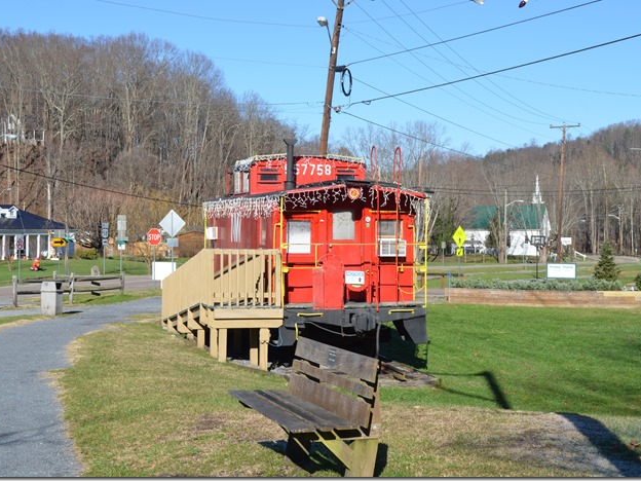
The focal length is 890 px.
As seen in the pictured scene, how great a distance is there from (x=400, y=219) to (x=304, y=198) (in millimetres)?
2238

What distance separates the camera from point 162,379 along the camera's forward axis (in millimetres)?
12740

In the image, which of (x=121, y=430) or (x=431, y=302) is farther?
(x=431, y=302)

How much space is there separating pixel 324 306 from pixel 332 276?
0.59 m

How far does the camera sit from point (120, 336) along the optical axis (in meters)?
18.5

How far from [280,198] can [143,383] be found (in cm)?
563

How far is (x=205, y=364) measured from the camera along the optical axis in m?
15.7

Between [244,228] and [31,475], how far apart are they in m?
12.3

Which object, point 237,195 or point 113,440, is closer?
point 113,440

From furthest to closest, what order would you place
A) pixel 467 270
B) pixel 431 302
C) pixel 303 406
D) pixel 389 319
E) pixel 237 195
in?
pixel 467 270, pixel 431 302, pixel 237 195, pixel 389 319, pixel 303 406

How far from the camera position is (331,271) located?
16.4 meters

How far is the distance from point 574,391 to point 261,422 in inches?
369

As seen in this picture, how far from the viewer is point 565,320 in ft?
92.1

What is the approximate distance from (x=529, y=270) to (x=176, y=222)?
127 ft

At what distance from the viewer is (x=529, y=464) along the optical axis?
25.1ft

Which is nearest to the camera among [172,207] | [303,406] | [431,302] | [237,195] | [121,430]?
[303,406]

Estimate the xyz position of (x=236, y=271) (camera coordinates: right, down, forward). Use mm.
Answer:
(-1589, 595, 16795)

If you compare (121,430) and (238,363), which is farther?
(238,363)

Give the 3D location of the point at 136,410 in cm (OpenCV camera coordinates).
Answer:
(-216, 199, 1037)

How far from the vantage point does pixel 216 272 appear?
59.4ft

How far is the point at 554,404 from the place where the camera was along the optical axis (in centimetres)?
1559

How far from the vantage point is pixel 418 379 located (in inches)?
669

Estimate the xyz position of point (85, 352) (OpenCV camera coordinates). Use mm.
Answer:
(-4169, 1979, 15714)
